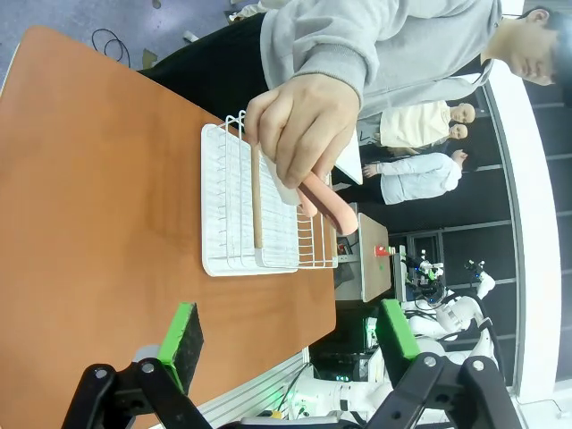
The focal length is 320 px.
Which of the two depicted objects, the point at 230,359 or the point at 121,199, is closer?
the point at 121,199

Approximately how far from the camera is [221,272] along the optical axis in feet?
2.084

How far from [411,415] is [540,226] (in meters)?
4.966

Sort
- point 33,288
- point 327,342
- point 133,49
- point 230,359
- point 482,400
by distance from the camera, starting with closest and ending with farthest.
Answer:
point 482,400
point 33,288
point 230,359
point 133,49
point 327,342

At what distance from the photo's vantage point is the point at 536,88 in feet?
12.791

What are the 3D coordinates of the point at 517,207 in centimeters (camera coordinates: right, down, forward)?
(339.0, -17.5, 389.1)

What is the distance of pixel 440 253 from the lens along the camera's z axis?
14.667 feet

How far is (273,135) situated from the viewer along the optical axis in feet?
1.007

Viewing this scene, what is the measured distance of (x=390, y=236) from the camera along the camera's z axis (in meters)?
5.031

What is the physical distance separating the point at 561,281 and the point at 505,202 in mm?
1557

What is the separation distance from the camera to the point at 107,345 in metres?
0.383

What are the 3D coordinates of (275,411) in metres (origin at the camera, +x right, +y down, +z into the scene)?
(-0.030, 0.600, 0.892)

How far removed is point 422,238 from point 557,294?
228.0 centimetres

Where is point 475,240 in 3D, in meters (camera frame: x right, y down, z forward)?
(2.824, 0.313, 4.226)

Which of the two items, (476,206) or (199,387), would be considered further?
(476,206)

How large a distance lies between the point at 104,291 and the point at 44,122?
0.810 ft

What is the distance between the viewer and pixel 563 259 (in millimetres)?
3270

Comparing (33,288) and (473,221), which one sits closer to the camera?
(33,288)

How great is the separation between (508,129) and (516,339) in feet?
10.499

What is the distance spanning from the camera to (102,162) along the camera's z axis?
41.9 cm

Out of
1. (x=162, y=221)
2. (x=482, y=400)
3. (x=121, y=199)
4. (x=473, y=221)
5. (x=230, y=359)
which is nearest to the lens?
(x=482, y=400)

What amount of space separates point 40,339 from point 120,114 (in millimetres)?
352

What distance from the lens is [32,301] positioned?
295 millimetres
